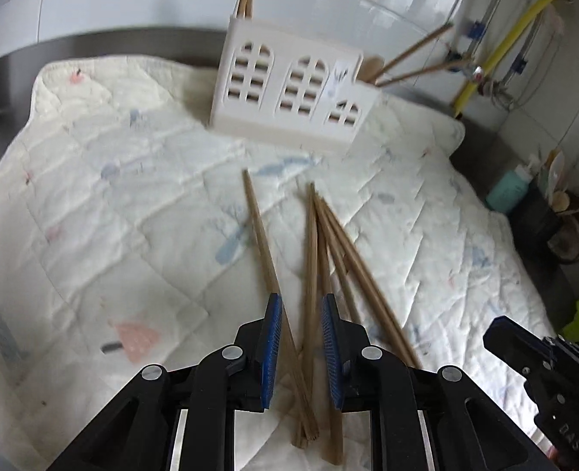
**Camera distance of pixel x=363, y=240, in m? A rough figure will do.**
0.25 metres

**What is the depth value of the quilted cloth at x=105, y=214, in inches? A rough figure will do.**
7 inches

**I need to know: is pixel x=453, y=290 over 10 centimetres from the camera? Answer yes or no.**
yes

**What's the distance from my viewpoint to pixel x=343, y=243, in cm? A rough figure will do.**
22 centimetres

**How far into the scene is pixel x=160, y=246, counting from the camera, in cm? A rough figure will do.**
18 centimetres

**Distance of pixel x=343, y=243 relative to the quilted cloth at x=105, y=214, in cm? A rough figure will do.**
20 centimetres

